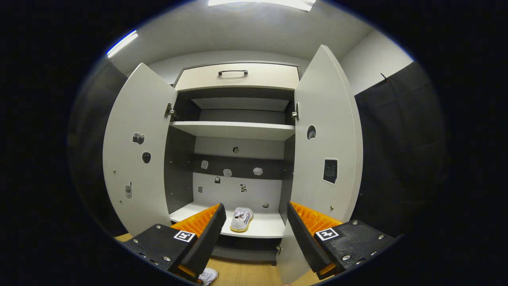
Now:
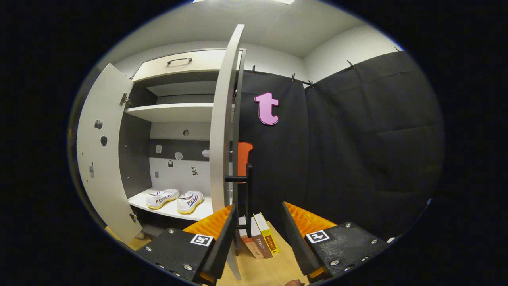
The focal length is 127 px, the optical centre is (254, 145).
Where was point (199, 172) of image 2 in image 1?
[248, 189]
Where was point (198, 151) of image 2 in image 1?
[248, 169]
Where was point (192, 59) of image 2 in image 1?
[248, 72]
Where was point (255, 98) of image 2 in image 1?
hidden
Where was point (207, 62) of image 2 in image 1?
[264, 78]
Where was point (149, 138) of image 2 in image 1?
[193, 153]
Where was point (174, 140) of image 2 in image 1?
[221, 156]
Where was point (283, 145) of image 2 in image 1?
hidden
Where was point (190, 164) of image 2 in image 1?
[239, 181]
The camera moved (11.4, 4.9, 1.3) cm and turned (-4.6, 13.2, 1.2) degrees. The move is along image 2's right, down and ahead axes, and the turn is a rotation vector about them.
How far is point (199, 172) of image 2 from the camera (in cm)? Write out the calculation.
Same point in image 1: (248, 189)
Lens distortion: too large to triangulate
Depth by eye ≈ 58.6 cm
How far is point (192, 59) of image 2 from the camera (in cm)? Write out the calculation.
Same point in image 1: (248, 72)
Lens distortion: too large to triangulate
Depth by eye ≈ 31.5 cm
